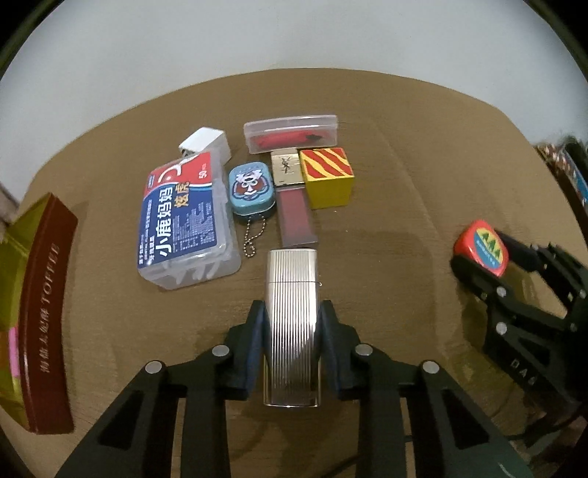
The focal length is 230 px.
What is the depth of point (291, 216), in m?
0.152
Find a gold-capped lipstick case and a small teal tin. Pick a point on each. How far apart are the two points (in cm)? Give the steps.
Gold-capped lipstick case: at (297, 229), depth ≈ 14.7 cm
Small teal tin: at (252, 193), depth ≈ 15.4 cm
Difference in the image plane ≈ 4.1 cm
Depth difference = 15.4 - 14.7 = 0.7 cm
Total distance = √(difference in the image plane² + depth difference²) = √(4.1² + 0.7²) = 4.2 cm
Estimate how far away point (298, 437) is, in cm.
9.8
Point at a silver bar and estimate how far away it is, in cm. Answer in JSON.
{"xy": [293, 369], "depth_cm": 9.7}
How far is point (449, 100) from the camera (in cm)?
28.1
